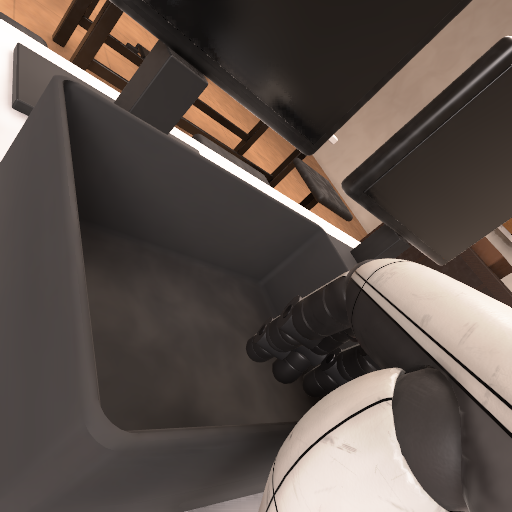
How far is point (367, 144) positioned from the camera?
6038mm

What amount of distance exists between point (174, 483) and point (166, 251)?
0.781ft

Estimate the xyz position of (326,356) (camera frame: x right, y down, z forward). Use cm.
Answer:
(4.9, 7.0, 27.7)

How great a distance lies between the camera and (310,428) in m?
0.10

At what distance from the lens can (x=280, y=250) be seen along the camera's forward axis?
0.44 metres

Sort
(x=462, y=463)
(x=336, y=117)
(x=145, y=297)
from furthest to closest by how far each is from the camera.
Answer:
(x=336, y=117) → (x=145, y=297) → (x=462, y=463)

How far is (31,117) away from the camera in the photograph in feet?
0.77

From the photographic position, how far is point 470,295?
11.2 centimetres

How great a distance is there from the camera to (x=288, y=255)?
456 millimetres

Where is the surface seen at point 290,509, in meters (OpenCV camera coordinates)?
(0.009, 0.064, 0.101)

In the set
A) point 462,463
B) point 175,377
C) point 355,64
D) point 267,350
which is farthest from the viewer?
point 355,64

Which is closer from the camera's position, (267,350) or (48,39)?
(267,350)

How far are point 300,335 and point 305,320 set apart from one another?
18 millimetres

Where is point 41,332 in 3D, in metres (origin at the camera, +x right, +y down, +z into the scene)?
(-0.079, 0.028, 0.147)

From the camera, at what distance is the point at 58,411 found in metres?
0.12

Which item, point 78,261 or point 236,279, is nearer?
point 78,261

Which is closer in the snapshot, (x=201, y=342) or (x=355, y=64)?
(x=201, y=342)

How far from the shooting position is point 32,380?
14.1 cm

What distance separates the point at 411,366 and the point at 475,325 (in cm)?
2.0

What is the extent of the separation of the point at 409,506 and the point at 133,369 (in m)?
0.21

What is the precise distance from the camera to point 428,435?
0.289ft

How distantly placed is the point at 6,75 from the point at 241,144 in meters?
3.08

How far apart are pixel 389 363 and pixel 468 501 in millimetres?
42
